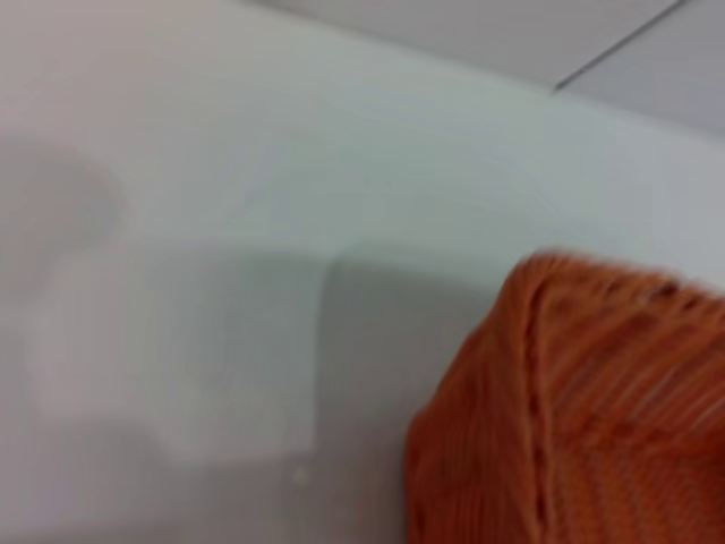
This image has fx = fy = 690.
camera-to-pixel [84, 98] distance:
27 centimetres
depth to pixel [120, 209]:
26 centimetres
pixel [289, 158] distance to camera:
31 centimetres
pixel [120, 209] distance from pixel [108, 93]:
5 centimetres
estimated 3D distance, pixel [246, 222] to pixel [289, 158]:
4 centimetres
